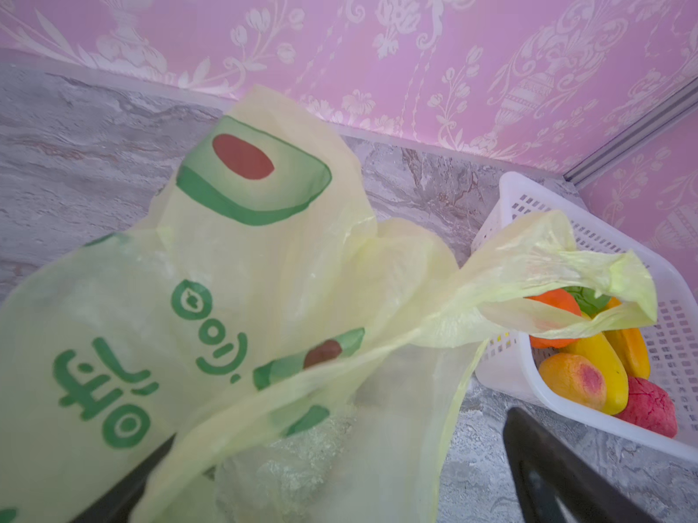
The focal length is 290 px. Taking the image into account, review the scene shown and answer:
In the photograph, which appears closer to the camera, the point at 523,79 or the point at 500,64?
the point at 500,64

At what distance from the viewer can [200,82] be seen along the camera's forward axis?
379 mm

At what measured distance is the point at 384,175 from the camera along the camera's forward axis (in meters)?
0.431

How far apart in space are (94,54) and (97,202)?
0.184m

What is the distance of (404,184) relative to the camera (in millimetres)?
439

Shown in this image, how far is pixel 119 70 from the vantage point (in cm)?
34.9

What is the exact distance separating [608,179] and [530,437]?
82.5cm

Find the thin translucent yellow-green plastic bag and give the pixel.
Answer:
(263, 253)

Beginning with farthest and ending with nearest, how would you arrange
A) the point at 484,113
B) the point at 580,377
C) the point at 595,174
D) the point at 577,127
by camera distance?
1. the point at 595,174
2. the point at 577,127
3. the point at 484,113
4. the point at 580,377

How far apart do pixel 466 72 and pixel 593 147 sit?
1.401 ft

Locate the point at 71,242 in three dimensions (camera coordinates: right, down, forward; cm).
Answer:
(-22.7, -1.5, 25.2)

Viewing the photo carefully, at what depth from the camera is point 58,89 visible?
12.00 inches

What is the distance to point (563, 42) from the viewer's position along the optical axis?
15.92 inches

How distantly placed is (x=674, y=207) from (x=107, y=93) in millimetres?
935

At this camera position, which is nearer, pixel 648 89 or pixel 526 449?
pixel 526 449

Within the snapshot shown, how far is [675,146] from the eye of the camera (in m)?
0.547

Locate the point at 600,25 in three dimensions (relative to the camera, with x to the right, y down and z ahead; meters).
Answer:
(0.356, -0.310, 0.392)

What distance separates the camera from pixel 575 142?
23.68 inches
